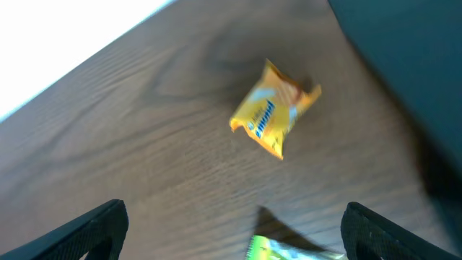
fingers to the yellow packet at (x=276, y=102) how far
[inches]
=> Something like 5.3 inches.
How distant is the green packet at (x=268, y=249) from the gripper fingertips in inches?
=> About 4.9 inches straight-line.
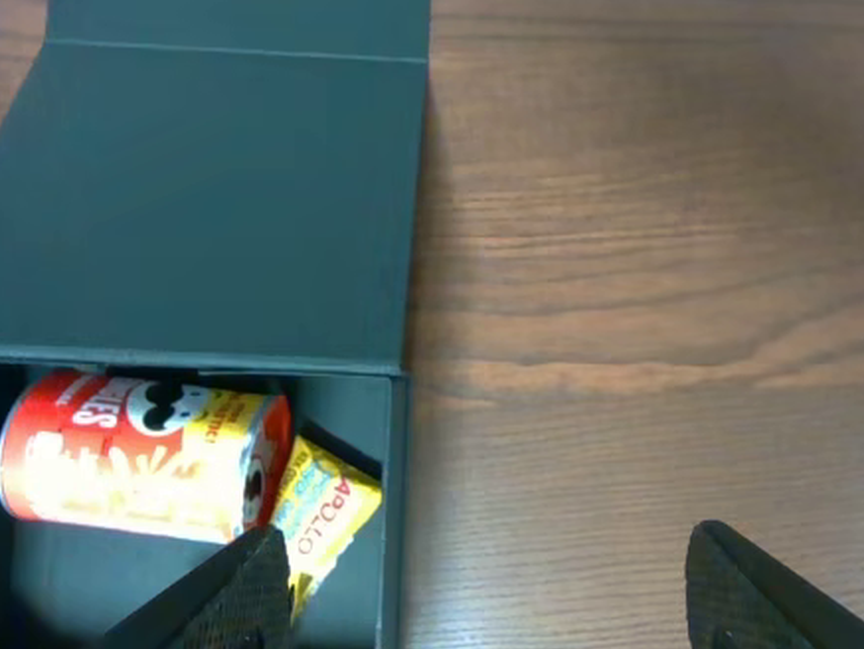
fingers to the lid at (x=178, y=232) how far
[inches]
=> Something like 9.5 inches.
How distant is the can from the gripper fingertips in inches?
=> About 8.5 inches straight-line.
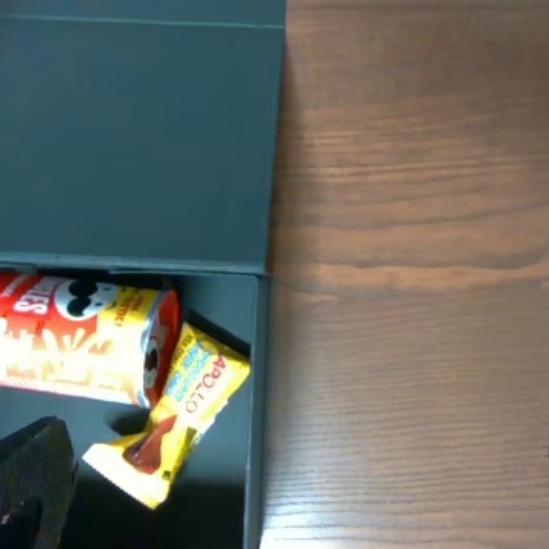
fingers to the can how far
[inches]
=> Something like 8.2 inches.
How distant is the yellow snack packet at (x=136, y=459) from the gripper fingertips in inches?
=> About 9.5 inches straight-line.
